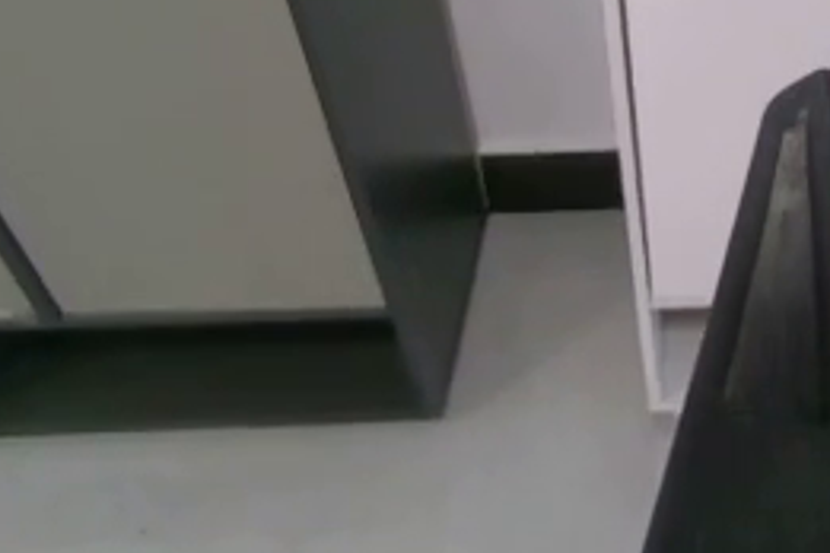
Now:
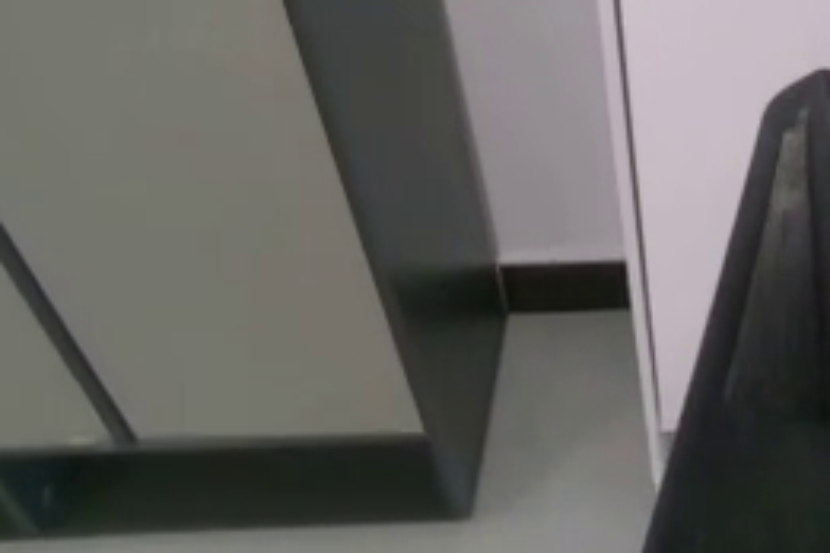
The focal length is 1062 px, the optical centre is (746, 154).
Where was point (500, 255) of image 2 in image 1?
[481, 144]
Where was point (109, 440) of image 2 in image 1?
[32, 314]
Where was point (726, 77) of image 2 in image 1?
out of view
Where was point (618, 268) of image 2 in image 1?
[610, 158]
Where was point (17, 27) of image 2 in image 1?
out of view
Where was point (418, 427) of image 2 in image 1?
[380, 301]
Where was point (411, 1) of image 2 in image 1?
out of view
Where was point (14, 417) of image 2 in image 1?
out of view
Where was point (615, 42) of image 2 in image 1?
out of view
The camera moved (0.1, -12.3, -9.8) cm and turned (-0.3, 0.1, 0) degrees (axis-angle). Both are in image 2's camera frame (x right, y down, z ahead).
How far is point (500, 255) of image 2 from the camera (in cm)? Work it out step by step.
Same point in image 1: (481, 144)
Lens distortion: small
Without the rotation = (481, 144) rotated by (0.3, -0.1, 0) degrees = (479, 138)
Disparity in y = 138 − 255 = -117 px
Pixels from centre = 138 − 154 = -16 px
Depth = (focal length × move down − pixels from centre × move ahead) / disparity = (1062 × (-12.3) − (-16) × (-9.8)) / (-117) = (-13062.6 − 156.8) / (-117) = -13219.4 / (-117) = 113.0 cm
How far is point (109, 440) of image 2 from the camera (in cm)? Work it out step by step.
Same point in image 1: (32, 314)
Lens distortion: small
Without the rotation = (32, 314) rotated by (0.3, -0.1, 0) degrees = (30, 309)
Disparity in y = 309 − 440 = -131 px
Pixels from centre = 309 − 154 = 155 px
Depth = (focal length × move down − pixels from centre × move ahead) / disparity = (1062 × (-12.3) − 155 × (-9.8)) / (-131) = (-13062.6 − (-1519)) / (-131) = -11543.6 / (-131) = 88.1 cm
